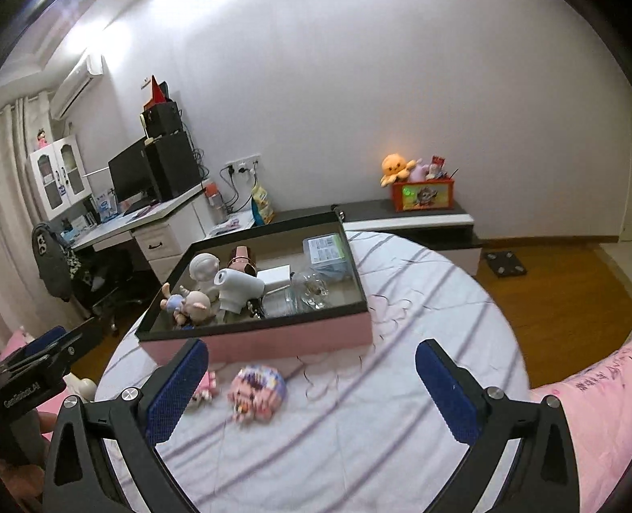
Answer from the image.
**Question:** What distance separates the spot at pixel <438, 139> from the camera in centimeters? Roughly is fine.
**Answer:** 118

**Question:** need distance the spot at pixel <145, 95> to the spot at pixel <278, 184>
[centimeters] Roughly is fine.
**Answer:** 104

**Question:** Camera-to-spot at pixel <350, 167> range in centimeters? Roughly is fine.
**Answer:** 136

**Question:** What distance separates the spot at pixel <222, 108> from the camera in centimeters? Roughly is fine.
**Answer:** 123

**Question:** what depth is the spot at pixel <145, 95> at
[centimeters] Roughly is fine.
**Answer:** 96

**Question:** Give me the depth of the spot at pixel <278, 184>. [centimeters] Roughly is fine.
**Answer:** 147

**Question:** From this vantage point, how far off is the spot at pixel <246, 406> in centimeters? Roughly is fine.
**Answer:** 19

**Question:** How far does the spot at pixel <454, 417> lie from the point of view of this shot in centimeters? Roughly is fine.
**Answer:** 6

